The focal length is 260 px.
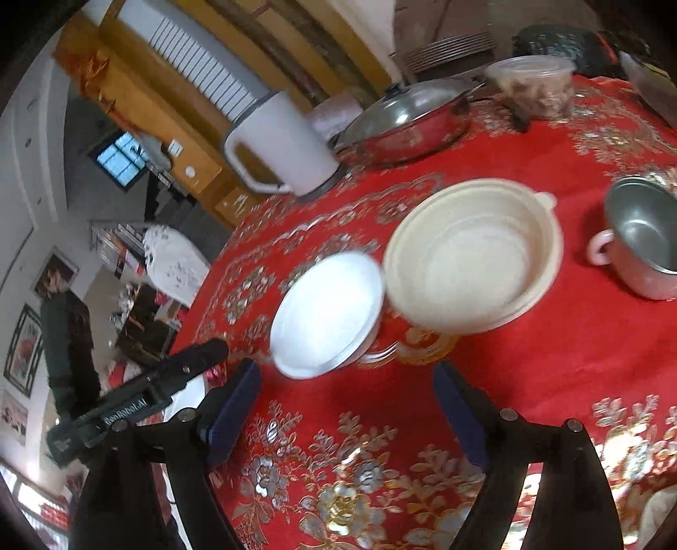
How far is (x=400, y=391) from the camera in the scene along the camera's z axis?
0.640 feet

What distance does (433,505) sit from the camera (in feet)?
0.41

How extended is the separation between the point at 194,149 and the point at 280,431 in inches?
52.00

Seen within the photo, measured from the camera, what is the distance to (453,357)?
18.5 cm

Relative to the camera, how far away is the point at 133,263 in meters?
2.41

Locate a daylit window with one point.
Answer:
[121,159]

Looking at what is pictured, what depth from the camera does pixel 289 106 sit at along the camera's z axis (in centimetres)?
41.3

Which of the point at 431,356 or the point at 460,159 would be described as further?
the point at 460,159

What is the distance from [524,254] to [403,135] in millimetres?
255

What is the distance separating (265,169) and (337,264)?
3.655ft

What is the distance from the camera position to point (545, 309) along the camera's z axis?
155mm

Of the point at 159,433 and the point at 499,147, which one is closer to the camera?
the point at 159,433

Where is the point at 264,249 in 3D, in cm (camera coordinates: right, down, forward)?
(-17.5, -9.0, 54.2)

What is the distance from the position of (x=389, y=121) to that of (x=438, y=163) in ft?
0.65

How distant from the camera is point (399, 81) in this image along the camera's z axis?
0.76 meters

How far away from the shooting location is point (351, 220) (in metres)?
0.39

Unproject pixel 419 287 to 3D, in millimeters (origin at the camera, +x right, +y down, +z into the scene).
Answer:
(67, -4, 227)

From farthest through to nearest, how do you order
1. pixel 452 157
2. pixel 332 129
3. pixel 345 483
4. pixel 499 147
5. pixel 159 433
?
1. pixel 332 129
2. pixel 452 157
3. pixel 499 147
4. pixel 345 483
5. pixel 159 433
